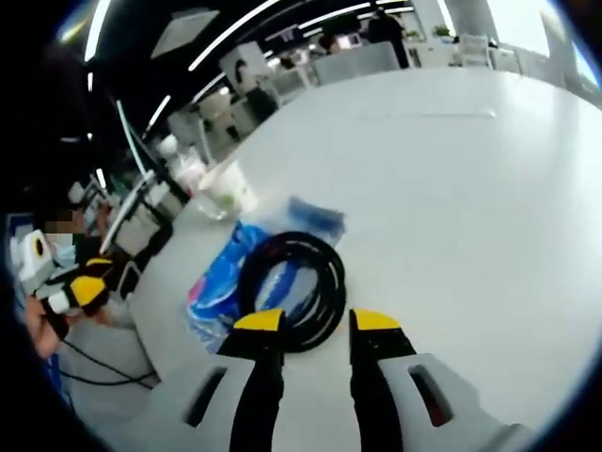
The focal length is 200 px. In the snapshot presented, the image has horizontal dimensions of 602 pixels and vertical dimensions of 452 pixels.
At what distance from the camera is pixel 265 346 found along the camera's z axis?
6.4 cm

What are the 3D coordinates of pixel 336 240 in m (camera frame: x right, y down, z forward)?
(0.024, 0.018, 0.180)

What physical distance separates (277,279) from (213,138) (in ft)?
15.035

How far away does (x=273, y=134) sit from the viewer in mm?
546

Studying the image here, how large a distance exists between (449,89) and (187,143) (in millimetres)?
4830

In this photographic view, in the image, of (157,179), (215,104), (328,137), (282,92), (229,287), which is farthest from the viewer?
(215,104)

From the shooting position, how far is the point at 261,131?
642 millimetres

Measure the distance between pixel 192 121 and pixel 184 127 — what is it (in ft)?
0.766

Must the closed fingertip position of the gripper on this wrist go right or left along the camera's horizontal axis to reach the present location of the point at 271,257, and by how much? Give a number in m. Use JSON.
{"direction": "left", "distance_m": 0.048}

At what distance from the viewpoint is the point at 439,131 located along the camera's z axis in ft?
0.800

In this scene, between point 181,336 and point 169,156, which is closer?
point 181,336

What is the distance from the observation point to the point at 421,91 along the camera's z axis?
37.4 cm

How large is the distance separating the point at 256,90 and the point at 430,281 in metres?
3.572

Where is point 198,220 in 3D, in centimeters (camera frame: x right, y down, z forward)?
(-24.0, -0.1, 38.3)

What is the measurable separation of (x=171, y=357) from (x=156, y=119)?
5.214 metres

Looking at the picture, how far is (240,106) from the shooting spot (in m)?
3.210

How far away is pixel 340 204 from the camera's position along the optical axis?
0.231 m

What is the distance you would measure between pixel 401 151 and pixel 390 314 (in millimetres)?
217

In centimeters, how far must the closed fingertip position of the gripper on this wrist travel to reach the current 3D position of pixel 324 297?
1.8

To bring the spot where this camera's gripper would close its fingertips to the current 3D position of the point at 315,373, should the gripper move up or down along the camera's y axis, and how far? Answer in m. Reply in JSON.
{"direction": "down", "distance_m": 0.061}

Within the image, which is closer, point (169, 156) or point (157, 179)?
point (169, 156)

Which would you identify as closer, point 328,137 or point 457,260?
point 457,260

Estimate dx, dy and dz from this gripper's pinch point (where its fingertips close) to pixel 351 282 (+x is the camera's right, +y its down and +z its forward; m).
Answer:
(0.024, -0.003, 0.035)

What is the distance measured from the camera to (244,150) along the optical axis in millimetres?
566

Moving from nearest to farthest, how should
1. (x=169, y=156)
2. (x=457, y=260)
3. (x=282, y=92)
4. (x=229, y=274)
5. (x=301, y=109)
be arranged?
(x=457, y=260)
(x=229, y=274)
(x=169, y=156)
(x=301, y=109)
(x=282, y=92)

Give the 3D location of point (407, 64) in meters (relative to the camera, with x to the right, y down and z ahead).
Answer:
(1.312, -2.099, 1.818)

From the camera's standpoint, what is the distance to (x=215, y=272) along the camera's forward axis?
0.216 meters
